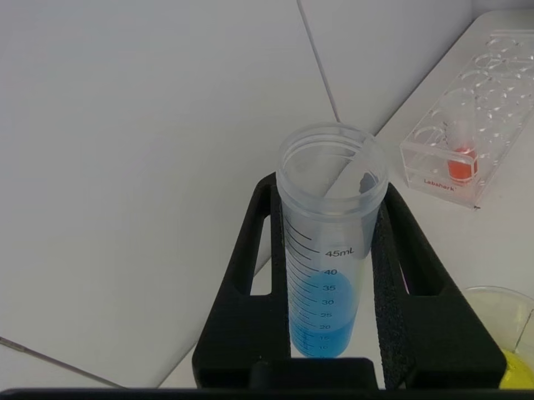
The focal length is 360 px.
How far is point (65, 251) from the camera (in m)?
0.290
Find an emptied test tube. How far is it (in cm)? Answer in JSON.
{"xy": [458, 99], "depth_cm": 36.0}
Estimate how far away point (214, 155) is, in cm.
36.8
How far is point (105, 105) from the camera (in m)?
0.281
